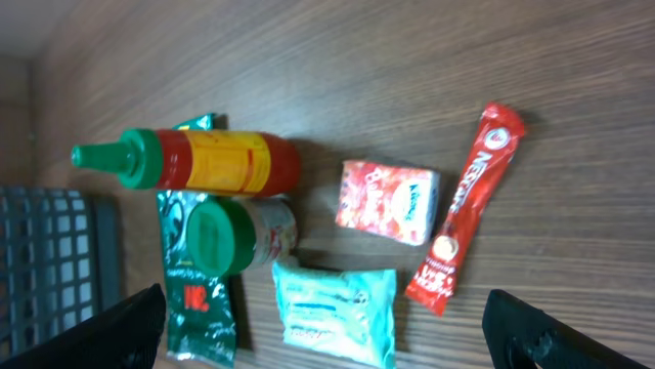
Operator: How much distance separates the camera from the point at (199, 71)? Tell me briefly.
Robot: 421 millimetres, roughly.
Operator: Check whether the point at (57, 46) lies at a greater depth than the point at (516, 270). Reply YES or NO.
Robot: YES
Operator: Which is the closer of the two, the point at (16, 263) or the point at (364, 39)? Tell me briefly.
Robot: the point at (364, 39)
